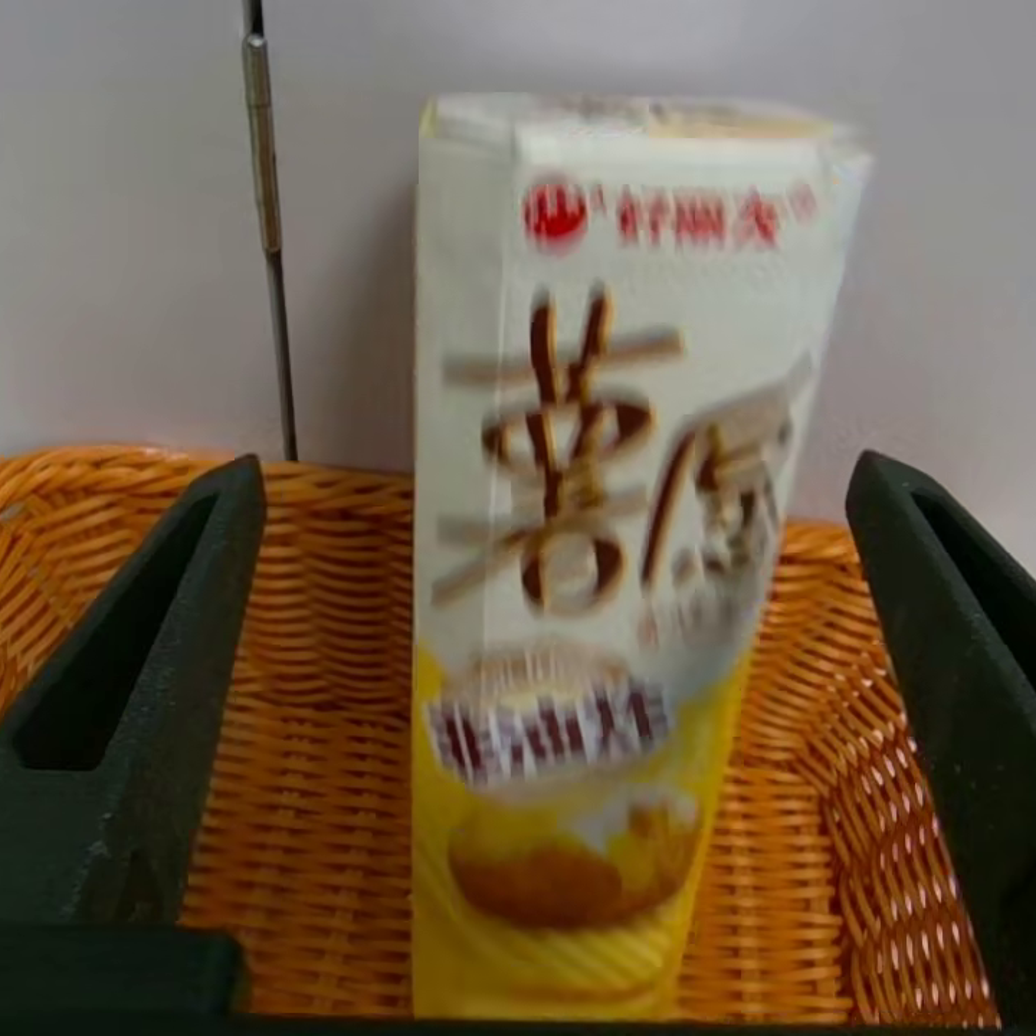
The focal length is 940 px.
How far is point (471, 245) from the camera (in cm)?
11.8
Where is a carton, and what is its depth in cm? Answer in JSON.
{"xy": [633, 220], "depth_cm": 11.3}
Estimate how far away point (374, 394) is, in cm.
25.2
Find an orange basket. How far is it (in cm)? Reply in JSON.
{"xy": [832, 944], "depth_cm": 27.3}
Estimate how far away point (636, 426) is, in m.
0.126
